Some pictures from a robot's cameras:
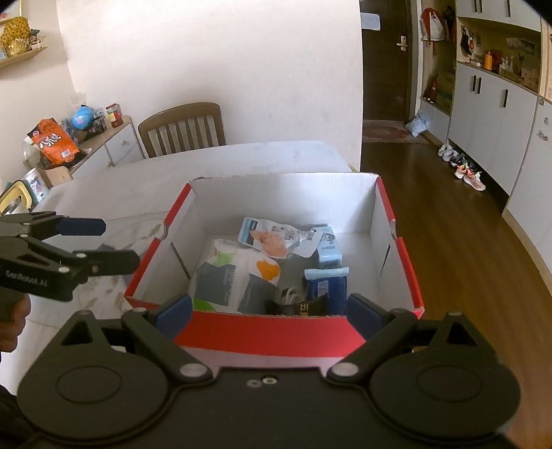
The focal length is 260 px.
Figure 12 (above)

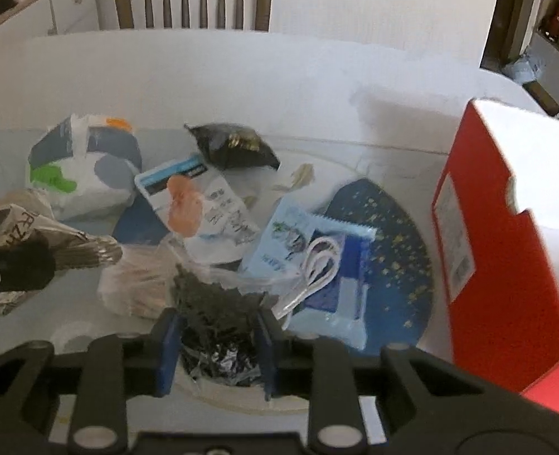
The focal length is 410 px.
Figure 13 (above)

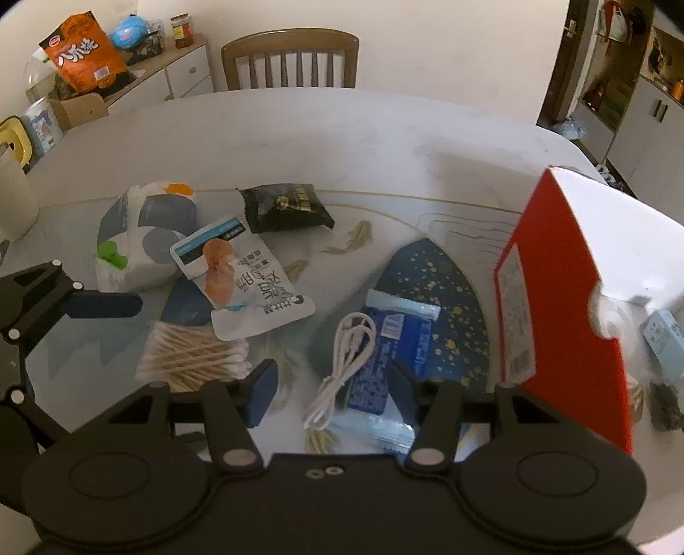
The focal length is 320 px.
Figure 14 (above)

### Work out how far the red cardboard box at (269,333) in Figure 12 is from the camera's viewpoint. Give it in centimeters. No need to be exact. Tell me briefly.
21 centimeters from the camera.

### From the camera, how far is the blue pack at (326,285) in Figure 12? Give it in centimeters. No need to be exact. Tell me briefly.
About 28 centimeters from the camera.

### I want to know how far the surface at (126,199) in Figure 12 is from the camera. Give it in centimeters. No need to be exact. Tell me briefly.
I'd estimate 51 centimeters.

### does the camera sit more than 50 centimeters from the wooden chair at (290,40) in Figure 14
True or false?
true

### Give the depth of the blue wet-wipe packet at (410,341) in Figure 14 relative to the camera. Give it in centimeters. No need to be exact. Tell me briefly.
Approximately 19 centimeters.

